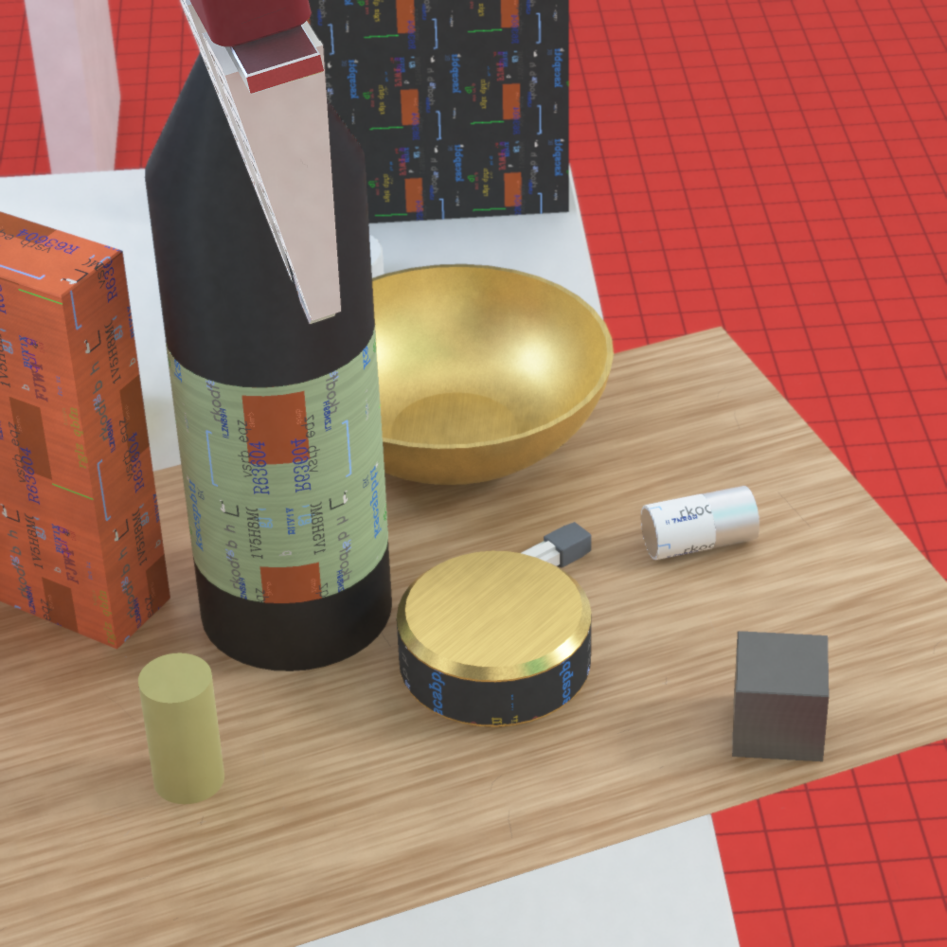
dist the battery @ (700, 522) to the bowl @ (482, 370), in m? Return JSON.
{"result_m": 0.18}
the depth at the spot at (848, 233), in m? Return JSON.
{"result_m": 2.69}
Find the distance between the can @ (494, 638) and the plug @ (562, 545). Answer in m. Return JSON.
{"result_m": 0.10}
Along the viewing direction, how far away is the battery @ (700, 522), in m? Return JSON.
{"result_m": 1.08}
